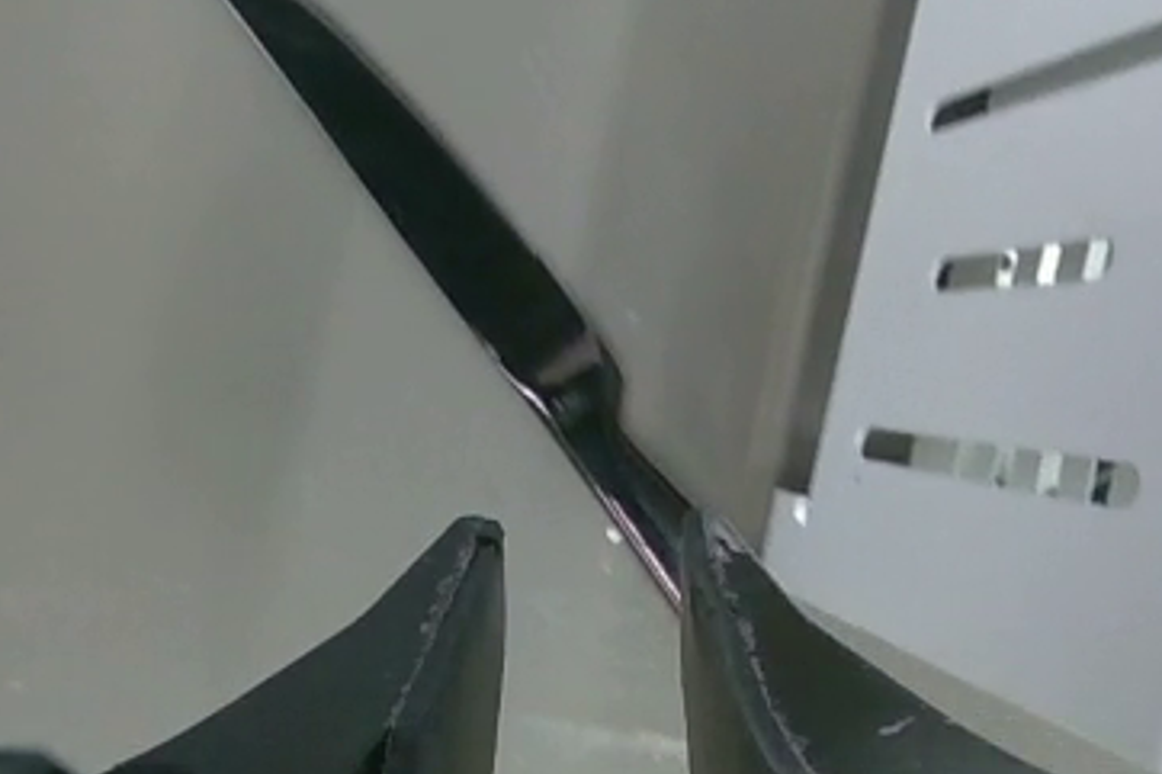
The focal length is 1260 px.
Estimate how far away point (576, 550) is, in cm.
25.9
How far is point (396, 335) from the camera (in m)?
0.250
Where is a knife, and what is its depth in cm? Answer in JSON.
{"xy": [450, 223], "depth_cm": 25.1}
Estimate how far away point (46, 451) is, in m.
0.237
